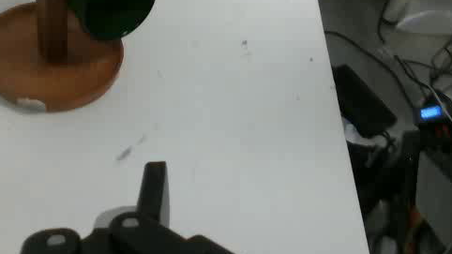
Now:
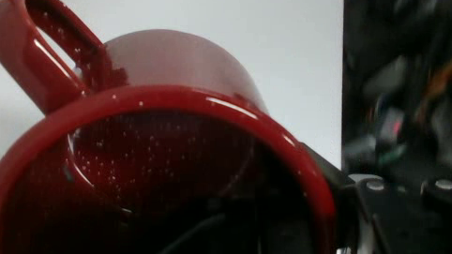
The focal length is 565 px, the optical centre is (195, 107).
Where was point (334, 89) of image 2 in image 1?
[344, 175]
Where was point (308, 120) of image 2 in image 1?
[330, 196]
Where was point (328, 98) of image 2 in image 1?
[341, 181]
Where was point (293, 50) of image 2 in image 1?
[309, 149]
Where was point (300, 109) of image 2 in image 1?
[322, 189]
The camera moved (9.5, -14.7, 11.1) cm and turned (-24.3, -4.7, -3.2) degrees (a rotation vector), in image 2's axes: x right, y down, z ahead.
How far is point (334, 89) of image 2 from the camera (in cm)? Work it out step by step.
Same point in image 1: (344, 175)
Lens distortion: small
Corrected for the turn = (344, 175) rotated by (24.3, 4.7, 3.2) degrees = (405, -61)
Parallax in y = -61 - 89 = -150 px
Pixels from centre = -61 - 107 = -168 px
Depth = (focal length * move down - pixels from centre * move ahead) / parallax = (565 * (-14.7) - (-168) * 11.1) / (-150) = (-8305.5 - (-1864.8)) / (-150) = -6440.7 / (-150) = 42.9 cm
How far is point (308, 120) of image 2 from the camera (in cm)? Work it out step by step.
Same point in image 1: (330, 196)
Lens distortion: small
Corrected for the turn = (330, 196) rotated by (24.3, 4.7, 3.2) degrees = (386, -40)
Parallax in y = -40 - 120 = -160 px
Pixels from centre = -40 - 107 = -147 px
Depth = (focal length * move down - pixels from centre * move ahead) / parallax = (565 * (-14.7) - (-147) * 11.1) / (-160) = (-8305.5 - (-1631.7)) / (-160) = -6673.8 / (-160) = 41.7 cm
